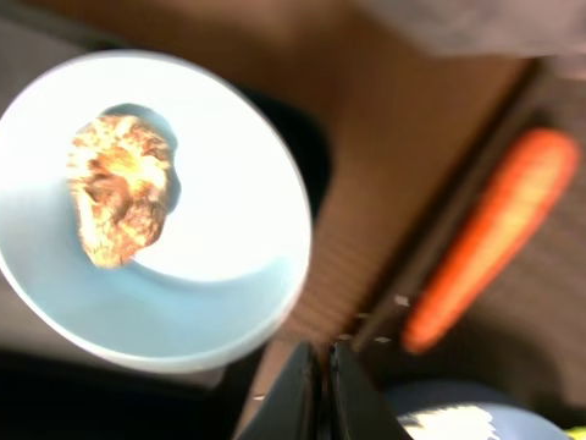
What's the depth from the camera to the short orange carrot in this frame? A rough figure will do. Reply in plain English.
192 millimetres, roughly.
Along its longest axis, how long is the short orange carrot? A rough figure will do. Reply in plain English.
close to 141 millimetres
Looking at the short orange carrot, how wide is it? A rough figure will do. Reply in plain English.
I'd put it at 31 millimetres.
